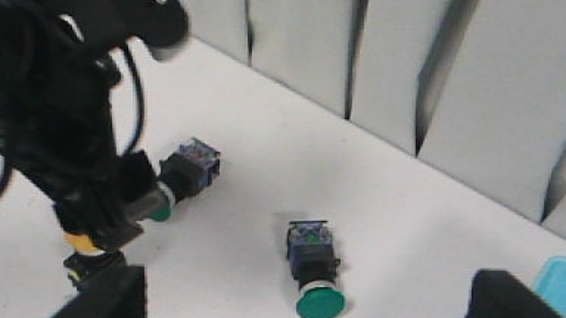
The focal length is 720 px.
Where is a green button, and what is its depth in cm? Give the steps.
Location: (323, 302)
Endpoints: (297, 304), (344, 304)
Size in pixels = 344 - 297 = 47 px
Actual size ≈ 3.6 cm
Depth = focal length · actual size / size in pixels = 720 · 3.6 / 47 = 55.1 cm
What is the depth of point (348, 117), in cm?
72.0
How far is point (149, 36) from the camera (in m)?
0.336
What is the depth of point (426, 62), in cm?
60.3
